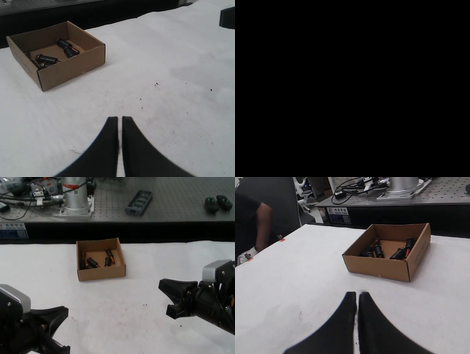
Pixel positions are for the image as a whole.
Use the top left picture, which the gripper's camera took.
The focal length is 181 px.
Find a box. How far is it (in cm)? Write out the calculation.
Location: (69, 68)
Opposite edges: (21, 66), (90, 34)
Apparent size = sqrt((90 - 21)^2 + (66 - 34)^2) = 76 px
Physical size: about 15.7 cm
Distance from the camera = focal length * physical size / apparent size = 181 * 15.7 / 76 = 37.4 cm
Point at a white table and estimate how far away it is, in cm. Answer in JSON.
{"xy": [176, 111], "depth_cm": 31.6}
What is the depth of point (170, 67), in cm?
41.9
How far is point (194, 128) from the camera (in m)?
0.290
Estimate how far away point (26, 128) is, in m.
0.273
